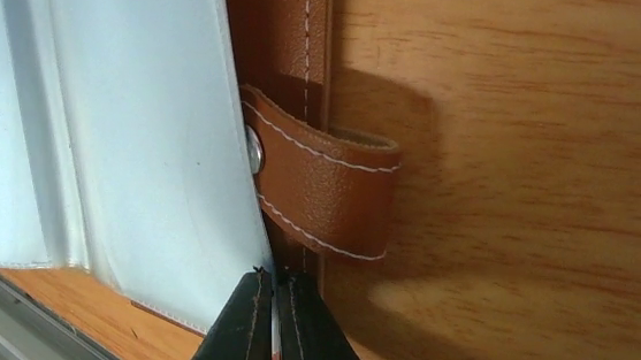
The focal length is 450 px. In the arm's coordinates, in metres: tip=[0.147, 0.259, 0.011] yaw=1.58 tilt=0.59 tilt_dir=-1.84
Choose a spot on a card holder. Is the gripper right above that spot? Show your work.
Card holder: pixel (138, 93)
Going straight down, the gripper lands at: (288, 284)
Offset right in the image ≈ -0.031 m
Offset up in the image ≈ 0.040 m
Image right, in the arm's axes = (cos(yaw), sin(yaw)) = (cos(1.58), sin(1.58)) = (-0.009, 1.000)
Image up, in the arm's axes = (-sin(yaw), cos(yaw)) = (-1.000, -0.009)
Move = offset right × image right + offset up × image up = -0.031 × (-0.009, 1.000) + 0.040 × (-1.000, -0.009) = (-0.040, -0.031) m
Goal = tip + move = (0.147, 0.259) + (-0.040, -0.031) = (0.107, 0.228) m
Length of the move = √((-0.040)² + (-0.031)²) = 0.051 m
Lined up (within 0.02 m)? 0.051 ≥ 0.02, so no
